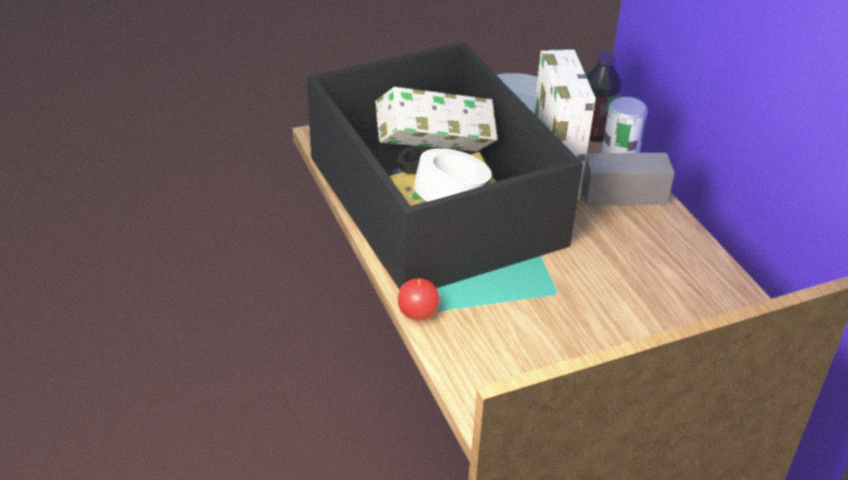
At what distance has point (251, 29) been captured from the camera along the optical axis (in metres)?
4.03

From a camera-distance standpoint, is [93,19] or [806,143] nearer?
[806,143]

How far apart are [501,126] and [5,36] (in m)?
2.74

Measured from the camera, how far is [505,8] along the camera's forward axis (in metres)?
4.21

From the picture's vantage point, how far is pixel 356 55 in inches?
153.73

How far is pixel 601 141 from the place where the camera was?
198.7cm

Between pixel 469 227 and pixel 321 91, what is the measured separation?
0.37 m

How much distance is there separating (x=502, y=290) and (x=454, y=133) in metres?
0.27

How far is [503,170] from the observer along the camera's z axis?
6.171 feet

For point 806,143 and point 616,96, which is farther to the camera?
point 616,96

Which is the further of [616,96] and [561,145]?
[616,96]

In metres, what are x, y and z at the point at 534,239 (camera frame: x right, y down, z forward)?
(0.176, -0.001, 1.706)

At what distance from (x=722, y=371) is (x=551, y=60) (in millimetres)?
610

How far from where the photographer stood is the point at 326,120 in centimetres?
177.8

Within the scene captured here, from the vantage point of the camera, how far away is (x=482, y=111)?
5.858ft

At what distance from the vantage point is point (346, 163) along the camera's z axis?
1741 millimetres

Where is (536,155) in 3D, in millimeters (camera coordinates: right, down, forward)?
(184, -138, 1753)
